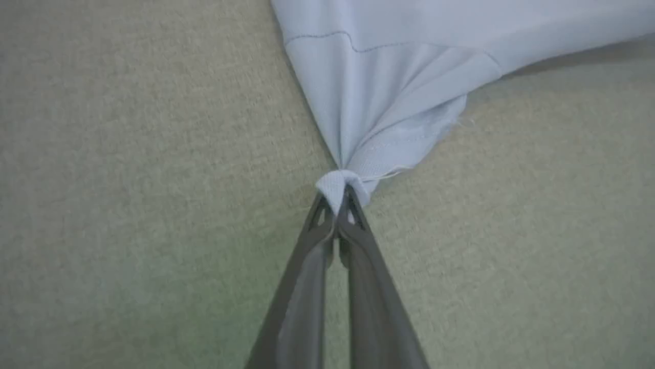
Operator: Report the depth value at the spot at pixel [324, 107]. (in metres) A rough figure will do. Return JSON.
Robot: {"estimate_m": 0.13}
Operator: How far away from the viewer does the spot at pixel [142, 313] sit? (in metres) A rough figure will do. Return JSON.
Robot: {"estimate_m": 0.10}
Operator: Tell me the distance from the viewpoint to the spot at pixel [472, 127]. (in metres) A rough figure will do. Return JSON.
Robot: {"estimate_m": 0.15}
